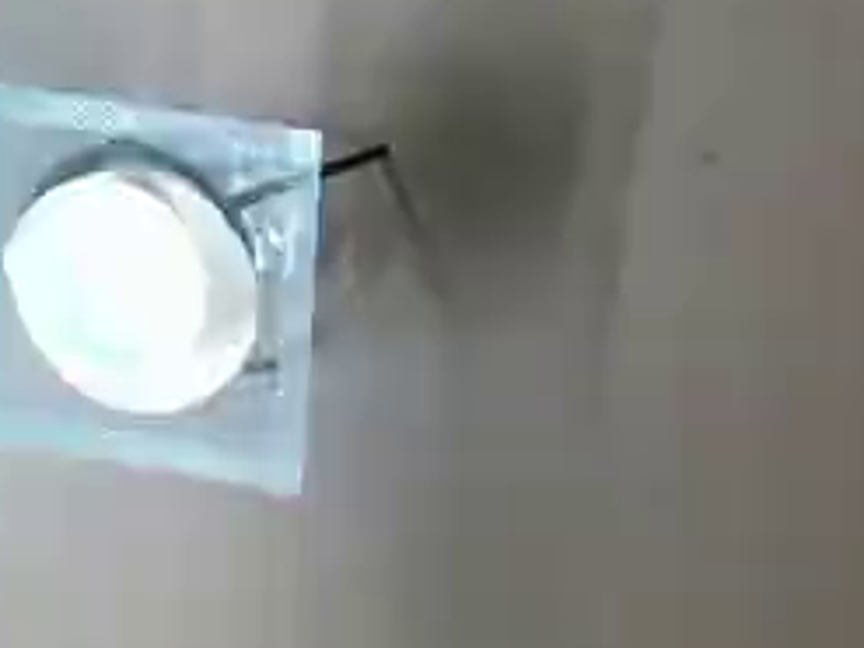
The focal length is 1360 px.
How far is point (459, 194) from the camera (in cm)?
56.9
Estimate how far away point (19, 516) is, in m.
0.62
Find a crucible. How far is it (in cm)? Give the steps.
Location: (134, 285)
Edges: (12, 292), (257, 292)
Span in the image = 257 − 12 = 245 px
Physical span ≈ 8.3 cm
Depth = focal length × physical span ÷ span in the image = 1360 × 8.3 ÷ 245 = 46.1 cm
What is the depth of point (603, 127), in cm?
55.9
